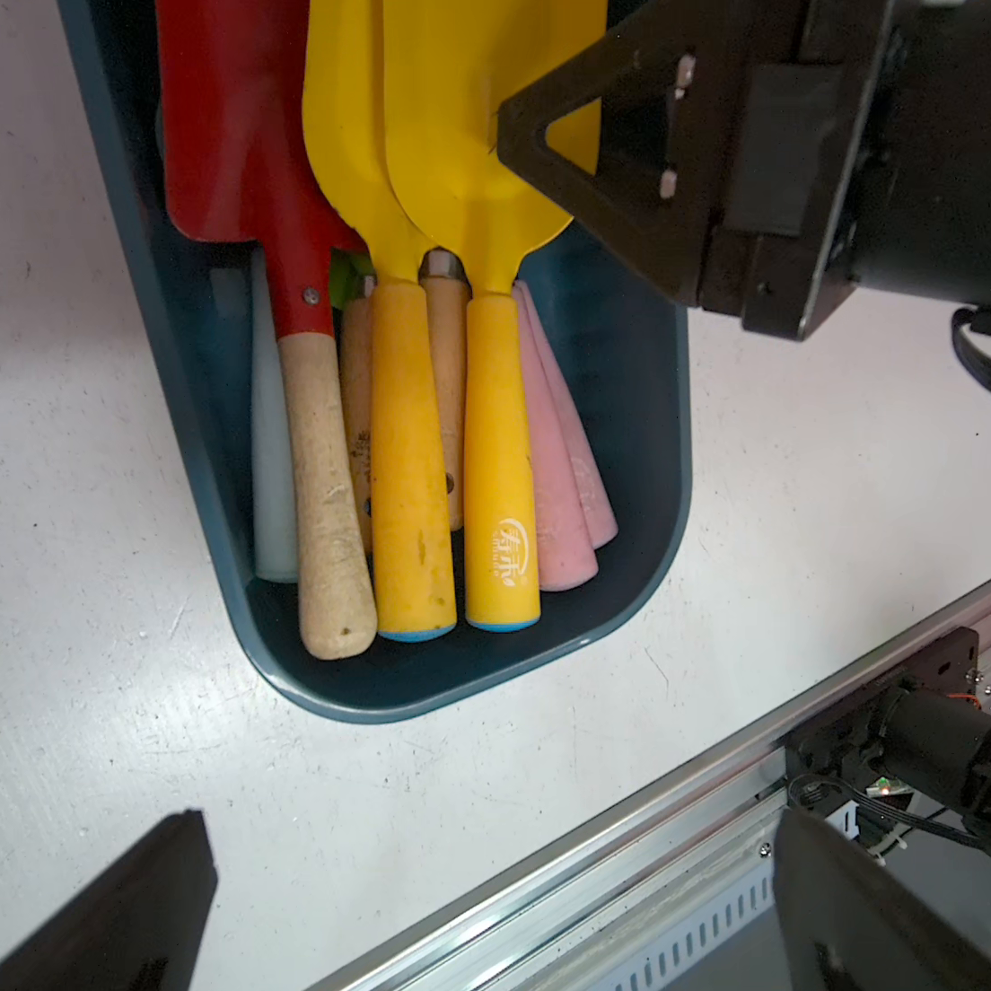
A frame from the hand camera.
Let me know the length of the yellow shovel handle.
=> approximately 10.2 centimetres
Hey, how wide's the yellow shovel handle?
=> approximately 2.1 centimetres
